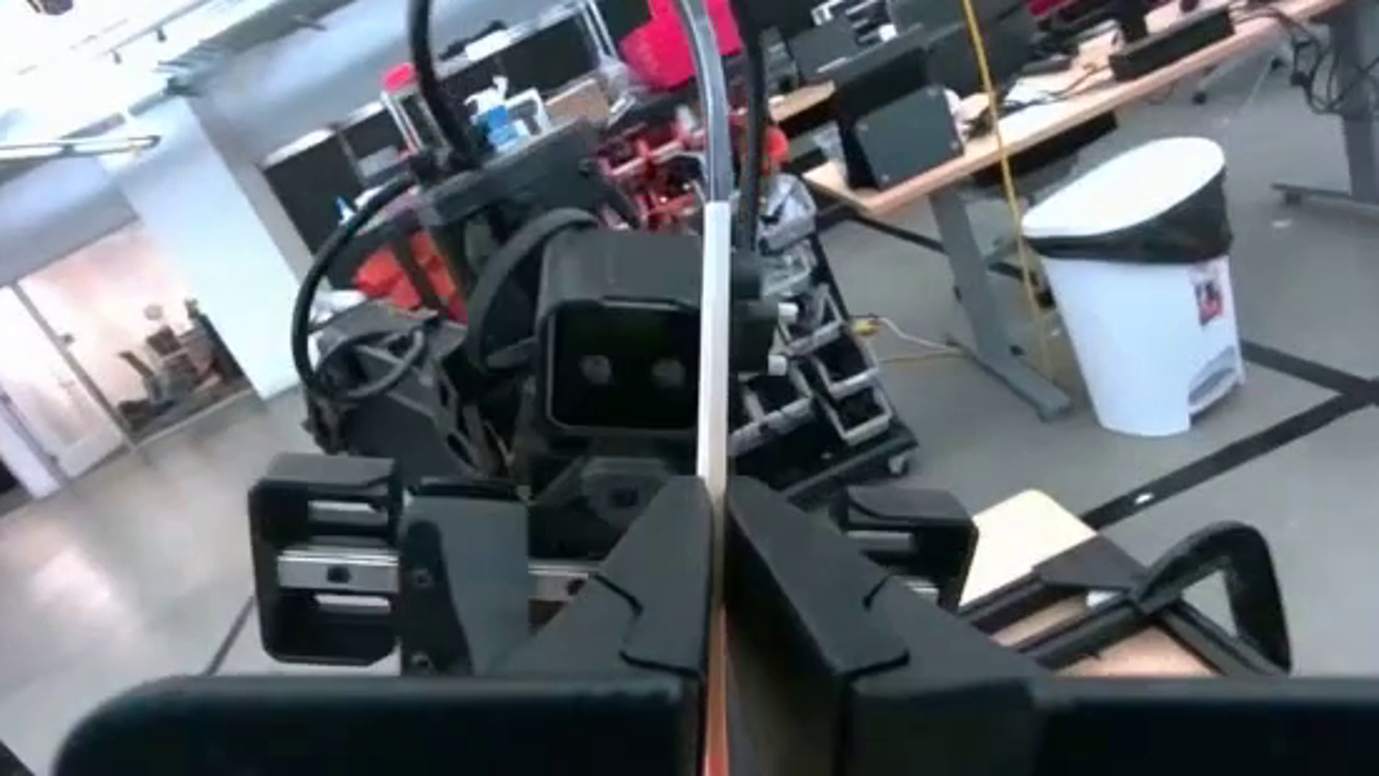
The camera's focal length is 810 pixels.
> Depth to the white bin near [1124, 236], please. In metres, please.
From the viewpoint of this photo, the white bin near [1124, 236] is 1.725 metres away.
